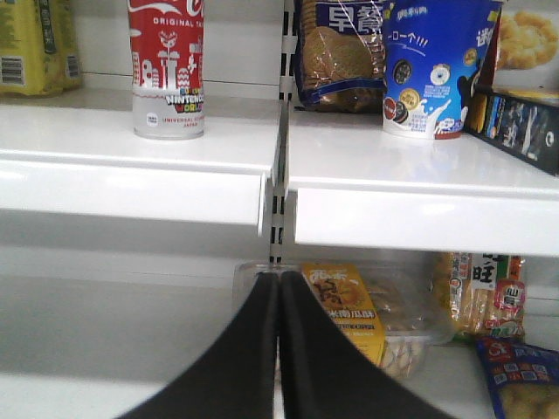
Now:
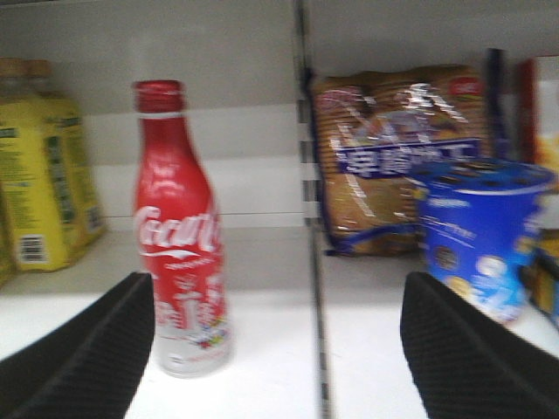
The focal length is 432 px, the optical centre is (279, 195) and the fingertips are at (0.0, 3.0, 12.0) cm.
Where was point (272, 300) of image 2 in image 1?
[242, 121]
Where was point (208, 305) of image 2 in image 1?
[187, 73]
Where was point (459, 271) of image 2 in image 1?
[412, 82]
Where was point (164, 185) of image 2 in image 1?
out of view
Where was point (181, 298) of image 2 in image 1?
[163, 57]
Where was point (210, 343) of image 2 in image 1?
[185, 109]
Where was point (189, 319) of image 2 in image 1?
[168, 79]
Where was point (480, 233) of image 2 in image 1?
[433, 41]
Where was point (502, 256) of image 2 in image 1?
[449, 64]
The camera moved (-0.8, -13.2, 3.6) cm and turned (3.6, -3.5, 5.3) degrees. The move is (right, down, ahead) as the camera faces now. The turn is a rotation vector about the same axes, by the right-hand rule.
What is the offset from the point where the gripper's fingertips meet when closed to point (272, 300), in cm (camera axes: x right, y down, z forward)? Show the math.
Match in image 1: (242, 121)
Lens distortion: small
Corrected for the turn = (242, 121) rotated by (-3.6, 3.5, -5.3) degrees = (263, 151)
Shift in y = 151 - 300 = -149 px
Pixels from centre = 151 - 195 = -44 px
Depth = (focal length · move down - pixels from centre · move ahead) / shift = (432 · (-13.2) - (-44) · 3.6) / (-149) = (-5702.4 - (-158.4)) / (-149) = -5544 / (-149) = 37.2 cm
Right of the camera = (x - centre x) · depth / focal length = (272 - 279) · 37.2 / 432 = -0.6 cm
Down from the camera = (y - centre y) · depth / focal length = (300 - 195) · 37.2 / 432 = 9.0 cm
From the fingertips = (right, down, depth) - fingertips = (-0.6, 9.0, 37.2) - (0.0, 3.0, 12.0) = (-0.6, 6.0, 25.2) cm
Would closing now pinch that exact spot? no
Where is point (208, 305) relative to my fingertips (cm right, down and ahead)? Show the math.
Match in image 1: (187, 73)
Lens distortion: small
Corrected for the turn = (187, 73) rotated by (-3.6, 3.5, -5.3) degrees = (206, 111)
Shift in y = 111 - 305 = -194 px
Pixels from centre = 111 - 195 = -84 px
Depth = (focal length · move down - pixels from centre · move ahead) / shift = (432 · (-13.2) - (-84) · 3.6) / (-194) = (-5702.4 - (-302.4)) / (-194) = -5400 / (-194) = 27.8 cm
Right of the camera = (x - centre x) · depth / focal length = (208 - 279) · 27.8 / 432 = -4.6 cm
Down from the camera = (y - centre y) · depth / focal length = (305 - 195) · 27.8 / 432 = 7.1 cm
From the fingertips = (right, down, depth) - fingertips = (-4.6, 7.1, 27.8) - (0.0, 3.0, 12.0) = (-4.6, 4.1, 15.8) cm
Would closing now pinch that exact spot? no
